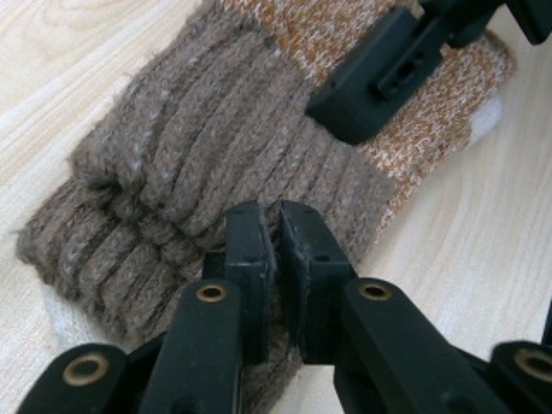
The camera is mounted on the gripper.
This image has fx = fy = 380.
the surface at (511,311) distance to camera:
16.5 centimetres
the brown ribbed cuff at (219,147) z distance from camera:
10.1 centimetres
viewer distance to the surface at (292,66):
13.4 centimetres
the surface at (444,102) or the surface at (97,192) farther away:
the surface at (444,102)
